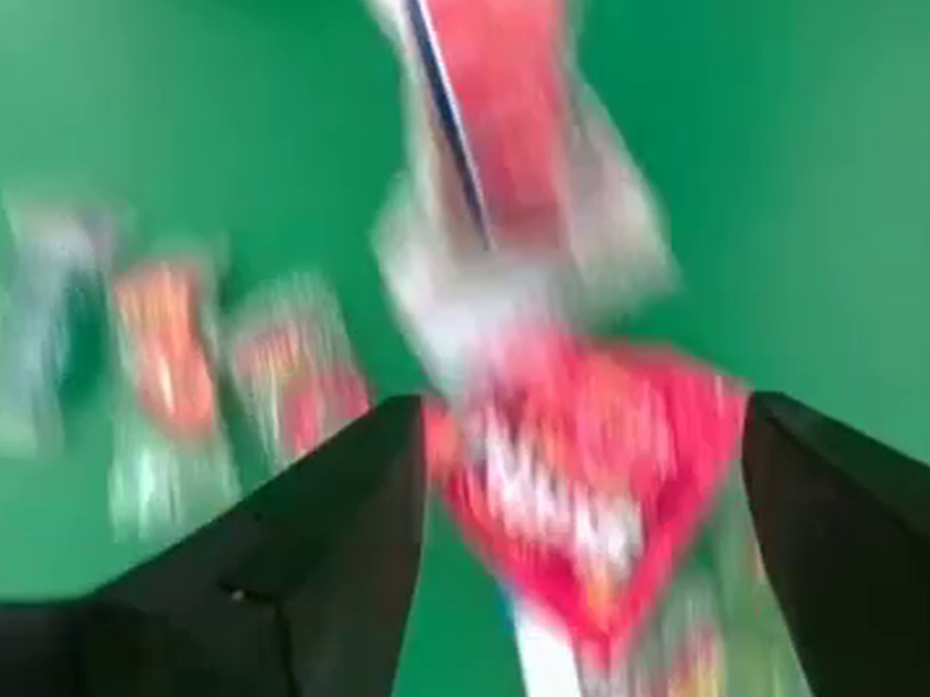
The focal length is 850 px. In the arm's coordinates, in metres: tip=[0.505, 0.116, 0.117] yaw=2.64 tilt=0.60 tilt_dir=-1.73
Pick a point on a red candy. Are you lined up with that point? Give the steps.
Red candy: pixel (581, 473)
Going straight down, the gripper lands at: (637, 460)
Gap right in the picture ≈ -0.013 m
Gap up in the picture ≈ -0.004 m
Picture right, in the arm's axes = (cos(yaw), sin(yaw)) = (cos(2.64), sin(2.64)) = (-0.877, 0.481)
Picture up, in the arm's axes = (-sin(yaw), cos(yaw)) = (-0.481, -0.877)
Move = gap right × picture right + gap up × picture up = -0.013 × (-0.877, 0.481) + (-0.004) × (-0.481, -0.877) = (0.013, -0.003) m
Target = tip + move = (0.505, 0.116) + (0.013, -0.003) = (0.518, 0.113) m
Distance to move = √(0.013² + (-0.003)²) = 0.013 m
Lined up (within 0.02 m)? 0.013 < 0.02, so yes
